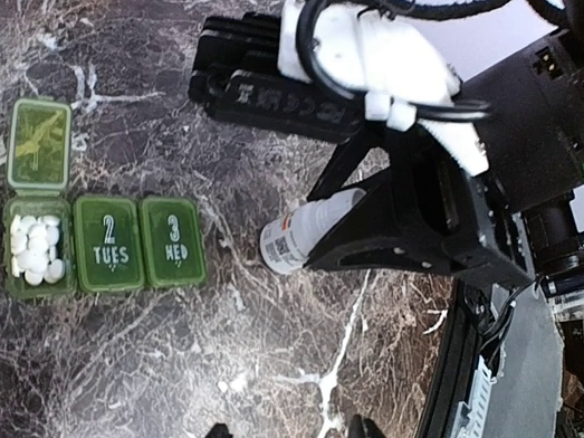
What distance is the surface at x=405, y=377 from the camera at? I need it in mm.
Maybe 280 millimetres.
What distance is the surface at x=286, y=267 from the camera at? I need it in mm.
Maybe 218 millimetres.
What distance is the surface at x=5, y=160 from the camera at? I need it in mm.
Maybe 141 millimetres.
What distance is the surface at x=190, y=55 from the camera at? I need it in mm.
Maybe 239 millimetres.
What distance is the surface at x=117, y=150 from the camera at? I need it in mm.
Maybe 184 millimetres.
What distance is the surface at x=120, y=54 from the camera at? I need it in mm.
Maybe 201 millimetres.
